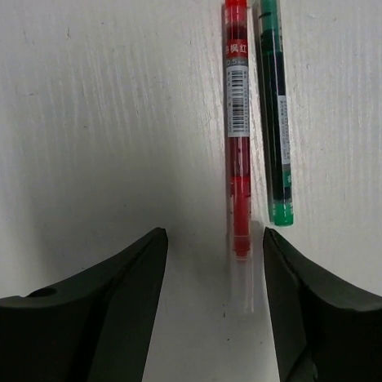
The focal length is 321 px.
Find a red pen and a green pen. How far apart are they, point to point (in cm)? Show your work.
Red pen: at (238, 122), depth ≈ 14.1 cm
Green pen: at (274, 114), depth ≈ 14.1 cm
Offset across the image ≈ 1.7 cm
Depth offset = 14.1 − 14.1 = 0.0 cm
Total distance = √(offset across the image² + depth offset²) = √(1.7² + 0.0²) = 1.7 cm
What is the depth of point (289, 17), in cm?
14.1
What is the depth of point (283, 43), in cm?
14.3
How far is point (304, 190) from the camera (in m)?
0.155
